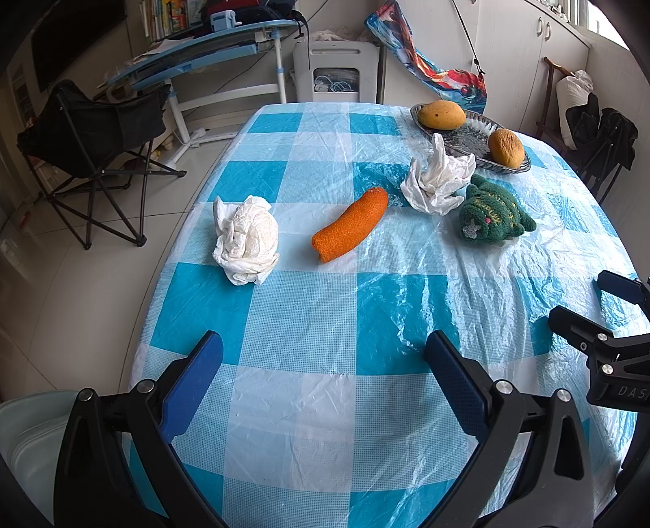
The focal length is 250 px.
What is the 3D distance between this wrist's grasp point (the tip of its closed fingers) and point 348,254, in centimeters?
4.4

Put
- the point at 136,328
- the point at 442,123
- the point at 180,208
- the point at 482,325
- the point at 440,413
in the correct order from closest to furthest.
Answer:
the point at 440,413
the point at 482,325
the point at 442,123
the point at 136,328
the point at 180,208

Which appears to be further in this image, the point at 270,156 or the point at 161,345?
the point at 270,156

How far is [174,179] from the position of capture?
959 mm

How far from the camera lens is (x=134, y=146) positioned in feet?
1.919

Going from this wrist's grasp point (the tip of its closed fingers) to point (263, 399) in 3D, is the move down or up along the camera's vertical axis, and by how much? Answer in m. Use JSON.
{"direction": "down", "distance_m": 0.025}

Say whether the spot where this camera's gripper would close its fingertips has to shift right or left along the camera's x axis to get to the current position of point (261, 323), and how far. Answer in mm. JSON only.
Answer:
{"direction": "left", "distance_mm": 31}

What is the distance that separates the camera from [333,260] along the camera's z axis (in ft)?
0.462

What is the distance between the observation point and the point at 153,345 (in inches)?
4.25

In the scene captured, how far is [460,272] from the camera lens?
0.439ft

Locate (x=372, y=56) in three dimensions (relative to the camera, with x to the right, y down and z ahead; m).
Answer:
(0.203, -0.855, 0.757)

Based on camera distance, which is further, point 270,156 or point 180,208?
point 180,208

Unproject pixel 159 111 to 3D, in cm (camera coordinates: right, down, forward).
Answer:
(-57.6, -53.8, 61.8)

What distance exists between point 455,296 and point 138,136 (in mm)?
933

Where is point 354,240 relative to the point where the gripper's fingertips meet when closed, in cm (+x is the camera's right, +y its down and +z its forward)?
(1.8, -4.8, 0.7)

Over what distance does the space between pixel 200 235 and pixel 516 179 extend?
297mm

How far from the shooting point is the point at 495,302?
0.397 feet

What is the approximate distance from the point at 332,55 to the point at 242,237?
3.443 ft

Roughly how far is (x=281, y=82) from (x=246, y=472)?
1208 mm

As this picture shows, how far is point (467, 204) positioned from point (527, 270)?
65mm

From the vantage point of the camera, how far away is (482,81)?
0.703 m

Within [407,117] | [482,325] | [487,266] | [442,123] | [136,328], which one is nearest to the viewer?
[482,325]

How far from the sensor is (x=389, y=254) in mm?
142

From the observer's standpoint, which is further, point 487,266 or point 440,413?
point 487,266

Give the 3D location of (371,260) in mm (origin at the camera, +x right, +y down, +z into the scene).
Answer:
(27, -2, 140)

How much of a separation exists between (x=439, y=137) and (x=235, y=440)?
0.682ft

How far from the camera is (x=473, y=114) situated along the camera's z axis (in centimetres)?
25.0
